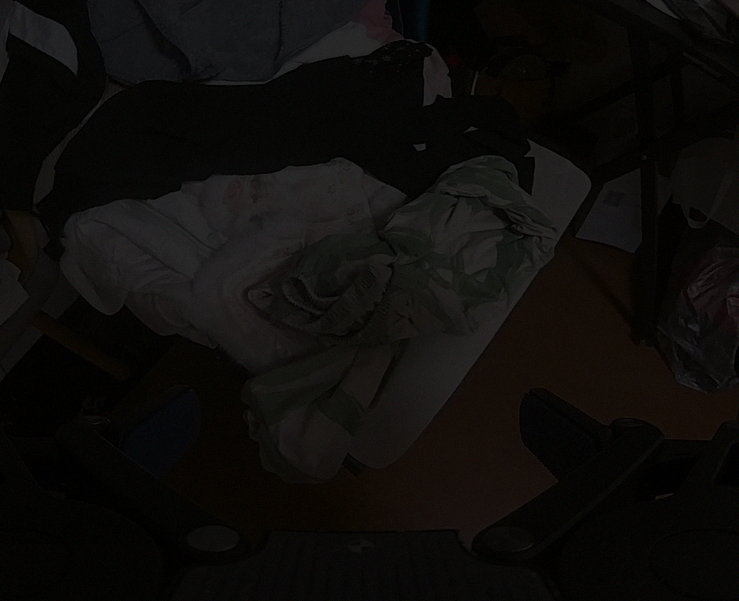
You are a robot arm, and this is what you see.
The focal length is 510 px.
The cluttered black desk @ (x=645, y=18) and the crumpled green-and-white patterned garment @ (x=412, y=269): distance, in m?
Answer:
0.476
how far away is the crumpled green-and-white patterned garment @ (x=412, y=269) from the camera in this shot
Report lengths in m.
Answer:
0.430
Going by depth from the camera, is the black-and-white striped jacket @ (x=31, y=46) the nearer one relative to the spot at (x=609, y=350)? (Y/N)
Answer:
Y
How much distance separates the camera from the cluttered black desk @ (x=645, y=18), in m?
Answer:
0.514
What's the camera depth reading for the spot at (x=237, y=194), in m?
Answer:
0.512
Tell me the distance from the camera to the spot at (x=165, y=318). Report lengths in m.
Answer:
0.467
